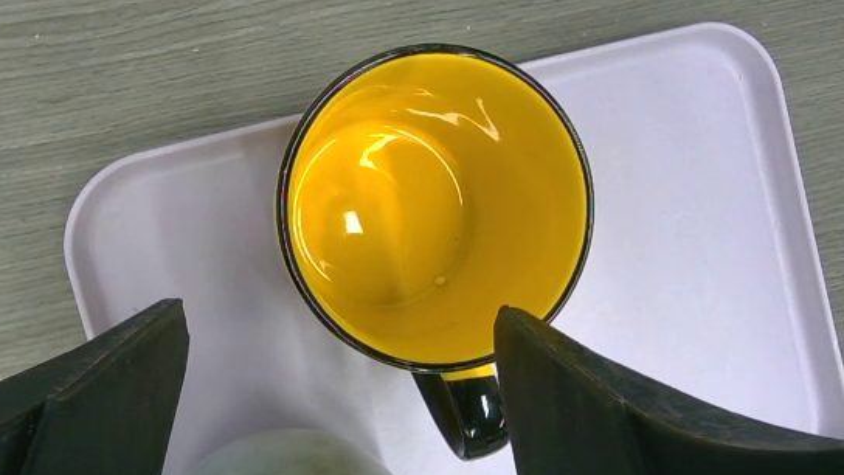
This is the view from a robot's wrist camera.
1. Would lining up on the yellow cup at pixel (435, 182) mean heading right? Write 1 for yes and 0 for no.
1
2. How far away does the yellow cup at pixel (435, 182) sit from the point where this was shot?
23.9 cm
